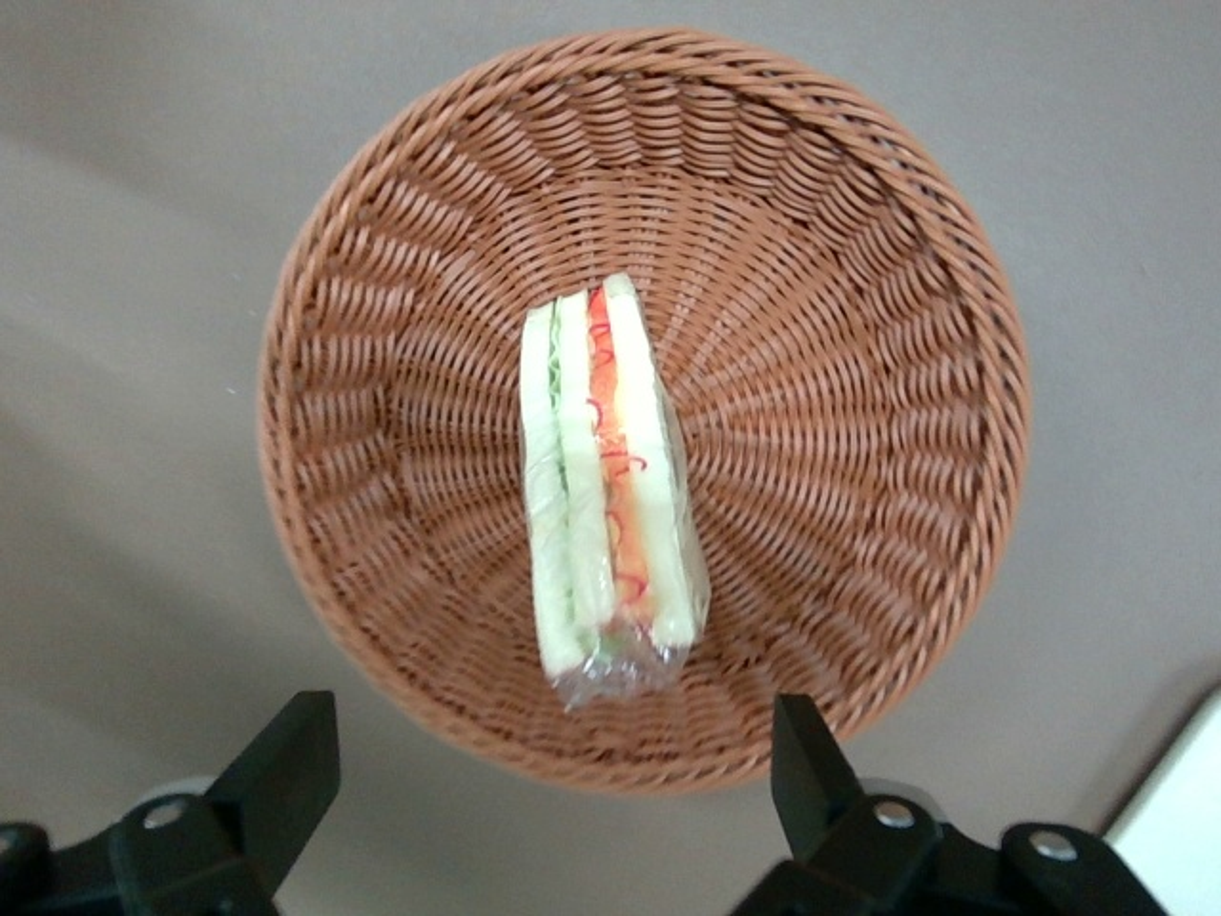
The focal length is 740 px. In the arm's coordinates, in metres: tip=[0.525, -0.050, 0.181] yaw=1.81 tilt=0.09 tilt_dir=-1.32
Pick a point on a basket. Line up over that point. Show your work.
Basket: pixel (867, 287)
Spot straight below the gripper: (591, 608)
Offset right in the image ≈ 0.103 m
Offset up in the image ≈ 0.100 m
Image right, in the arm's axes = (cos(yaw), sin(yaw)) = (cos(1.81), sin(1.81)) = (-0.237, 0.972)
Image up, in the arm's axes = (-sin(yaw), cos(yaw)) = (-0.972, -0.237)
Move = offset right × image right + offset up × image up = 0.103 × (-0.237, 0.972) + 0.100 × (-0.972, -0.237) = (-0.122, 0.076) m
Goal = tip + move = (0.525, -0.050) + (-0.122, 0.076) = (0.403, 0.026) m
Length of the move = √((-0.122)² + 0.076²) = 0.144 m
Lined up before the move (within 0.02 m)? 0.144 ≥ 0.02, so no
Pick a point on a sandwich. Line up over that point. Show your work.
Sandwich: pixel (605, 489)
Spot straight below the gripper: (591, 608)
Offset right in the image ≈ 0.002 m
Offset up in the image ≈ 0.031 m
Image right, in the arm's axes = (cos(yaw), sin(yaw)) = (cos(1.81), sin(1.81)) = (-0.237, 0.972)
Image up, in the arm's axes = (-sin(yaw), cos(yaw)) = (-0.972, -0.237)
Move = offset right × image right + offset up × image up = 0.002 × (-0.237, 0.972) + 0.031 × (-0.972, -0.237) = (-0.031, -0.005) m
Goal = tip + move = (0.525, -0.050) + (-0.031, -0.005) = (0.494, -0.055) m
Length of the move = √((-0.031)² + (-0.005)²) = 0.031 m
Lined up before the move (within 0.02 m)? 0.031 ≥ 0.02, so no
